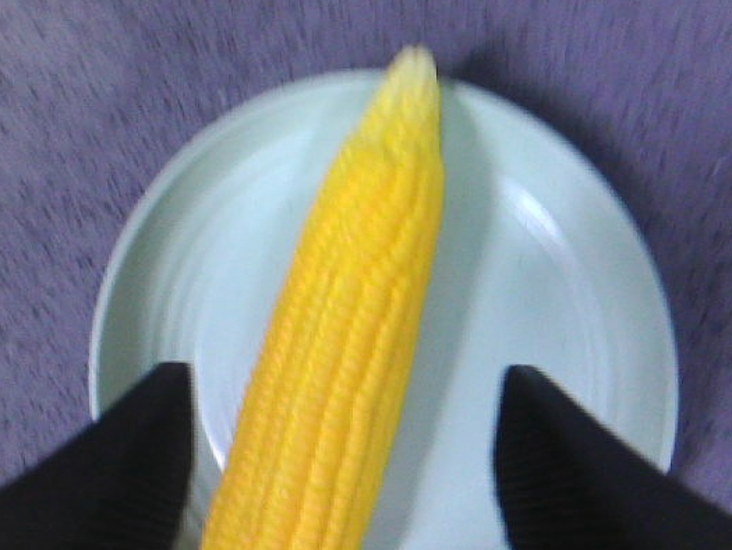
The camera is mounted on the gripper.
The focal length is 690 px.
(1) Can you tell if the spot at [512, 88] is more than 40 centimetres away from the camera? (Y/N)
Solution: N.
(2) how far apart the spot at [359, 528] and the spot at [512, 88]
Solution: About 15.5 centimetres.
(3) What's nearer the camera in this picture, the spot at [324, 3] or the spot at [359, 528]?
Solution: The spot at [359, 528].
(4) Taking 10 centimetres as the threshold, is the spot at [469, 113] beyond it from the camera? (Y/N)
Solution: Y.
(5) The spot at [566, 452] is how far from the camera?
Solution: About 9.2 centimetres.
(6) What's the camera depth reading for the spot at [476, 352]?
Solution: About 23.6 centimetres.
